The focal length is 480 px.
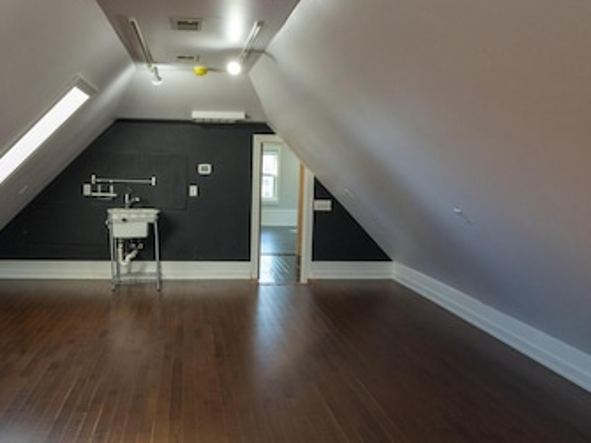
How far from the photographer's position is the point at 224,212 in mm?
6725

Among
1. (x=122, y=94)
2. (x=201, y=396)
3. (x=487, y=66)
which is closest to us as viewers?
(x=487, y=66)

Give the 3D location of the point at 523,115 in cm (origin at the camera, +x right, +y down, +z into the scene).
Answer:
(94, -45, 222)

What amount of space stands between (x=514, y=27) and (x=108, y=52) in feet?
9.50

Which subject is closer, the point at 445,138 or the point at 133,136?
the point at 445,138

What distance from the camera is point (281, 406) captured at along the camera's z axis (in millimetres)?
3197

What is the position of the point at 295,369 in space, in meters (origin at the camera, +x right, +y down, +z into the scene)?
(-0.03, 1.14, 3.81)

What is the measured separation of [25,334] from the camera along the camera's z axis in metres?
4.13

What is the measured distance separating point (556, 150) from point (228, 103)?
4273mm

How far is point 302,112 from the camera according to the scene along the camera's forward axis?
15.3 ft

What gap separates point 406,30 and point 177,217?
16.0 feet

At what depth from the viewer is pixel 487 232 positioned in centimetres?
364

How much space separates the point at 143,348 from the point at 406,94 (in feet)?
9.46

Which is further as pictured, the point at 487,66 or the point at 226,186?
the point at 226,186

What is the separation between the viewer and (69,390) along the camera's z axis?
3159mm

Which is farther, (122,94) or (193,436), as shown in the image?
(122,94)

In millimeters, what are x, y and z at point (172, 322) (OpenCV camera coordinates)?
(-1269, 1011, 4763)

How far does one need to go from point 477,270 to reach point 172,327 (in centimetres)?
284

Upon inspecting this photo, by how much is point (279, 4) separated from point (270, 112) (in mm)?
2969

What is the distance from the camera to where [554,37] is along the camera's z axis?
1742 mm

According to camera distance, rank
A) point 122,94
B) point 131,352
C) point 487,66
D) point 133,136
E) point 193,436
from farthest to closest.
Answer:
point 133,136
point 122,94
point 131,352
point 193,436
point 487,66

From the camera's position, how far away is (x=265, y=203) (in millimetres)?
11544

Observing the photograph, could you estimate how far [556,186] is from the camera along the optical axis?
2.50 m
